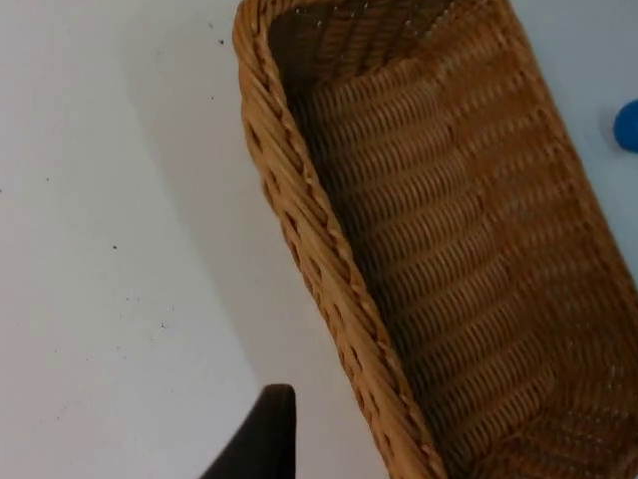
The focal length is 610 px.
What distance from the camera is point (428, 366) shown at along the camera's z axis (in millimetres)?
346

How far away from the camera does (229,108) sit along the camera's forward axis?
33.5 centimetres

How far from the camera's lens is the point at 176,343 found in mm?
283

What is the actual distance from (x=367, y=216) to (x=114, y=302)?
0.480 feet

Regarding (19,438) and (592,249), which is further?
(592,249)

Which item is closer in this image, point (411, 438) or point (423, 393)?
point (411, 438)

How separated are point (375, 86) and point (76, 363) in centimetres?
23.0

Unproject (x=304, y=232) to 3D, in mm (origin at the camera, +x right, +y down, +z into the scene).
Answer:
(-6, -3, 265)

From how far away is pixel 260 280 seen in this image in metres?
0.314

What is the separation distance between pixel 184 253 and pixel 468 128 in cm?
20.4

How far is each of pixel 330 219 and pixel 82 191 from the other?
0.115 m

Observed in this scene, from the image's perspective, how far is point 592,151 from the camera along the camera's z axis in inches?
19.60

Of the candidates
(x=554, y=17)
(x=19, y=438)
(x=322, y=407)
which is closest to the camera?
(x=19, y=438)

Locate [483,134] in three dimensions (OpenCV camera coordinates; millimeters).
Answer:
(104, -67, 391)

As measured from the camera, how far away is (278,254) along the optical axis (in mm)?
324

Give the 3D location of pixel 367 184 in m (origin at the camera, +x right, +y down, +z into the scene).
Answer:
(0.028, -0.032, 0.356)

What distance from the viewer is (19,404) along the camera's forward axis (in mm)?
245

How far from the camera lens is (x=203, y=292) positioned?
11.68 inches

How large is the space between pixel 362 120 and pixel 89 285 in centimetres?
18.2

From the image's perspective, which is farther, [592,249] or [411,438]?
[592,249]

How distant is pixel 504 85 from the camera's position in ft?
1.241

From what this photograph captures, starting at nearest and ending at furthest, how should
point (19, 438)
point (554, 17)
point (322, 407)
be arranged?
1. point (19, 438)
2. point (322, 407)
3. point (554, 17)

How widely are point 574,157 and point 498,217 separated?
0.057 meters
